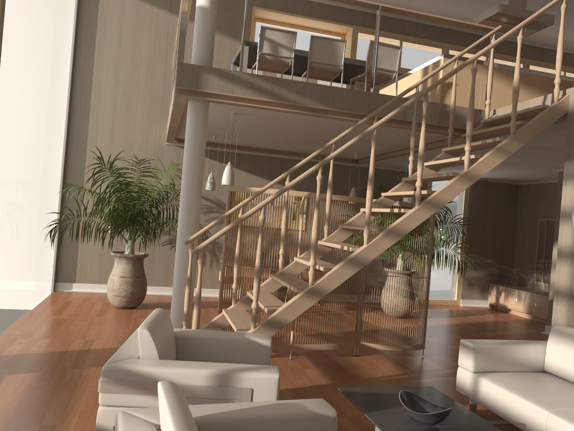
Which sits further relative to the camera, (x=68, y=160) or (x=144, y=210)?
(x=68, y=160)

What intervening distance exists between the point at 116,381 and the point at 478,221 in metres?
8.24

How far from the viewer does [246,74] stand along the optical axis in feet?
15.3

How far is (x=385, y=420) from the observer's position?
277 centimetres

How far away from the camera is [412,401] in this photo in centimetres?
291

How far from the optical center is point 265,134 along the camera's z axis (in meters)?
6.80

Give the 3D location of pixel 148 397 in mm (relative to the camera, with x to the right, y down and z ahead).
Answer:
(-690, 905, 2474)

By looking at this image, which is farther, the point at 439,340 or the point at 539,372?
the point at 439,340

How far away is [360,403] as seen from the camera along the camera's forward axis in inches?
117

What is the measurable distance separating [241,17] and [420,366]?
6.05 metres

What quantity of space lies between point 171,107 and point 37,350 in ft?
9.23

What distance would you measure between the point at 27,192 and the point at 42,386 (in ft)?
8.43

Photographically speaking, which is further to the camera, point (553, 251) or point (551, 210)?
point (551, 210)

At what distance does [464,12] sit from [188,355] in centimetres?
774

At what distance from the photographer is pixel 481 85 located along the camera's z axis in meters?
6.50

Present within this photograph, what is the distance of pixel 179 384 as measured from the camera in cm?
249

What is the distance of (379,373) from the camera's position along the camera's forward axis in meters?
4.64

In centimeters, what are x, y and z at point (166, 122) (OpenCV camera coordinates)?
(-190, -147, 785)

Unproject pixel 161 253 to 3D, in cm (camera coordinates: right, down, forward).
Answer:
(-199, 61, 786)

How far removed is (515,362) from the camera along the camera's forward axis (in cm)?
366

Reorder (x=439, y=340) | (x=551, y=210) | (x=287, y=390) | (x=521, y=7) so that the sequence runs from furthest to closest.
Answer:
(x=551, y=210), (x=521, y=7), (x=439, y=340), (x=287, y=390)

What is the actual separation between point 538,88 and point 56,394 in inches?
262

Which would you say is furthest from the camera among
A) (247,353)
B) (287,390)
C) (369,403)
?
(287,390)
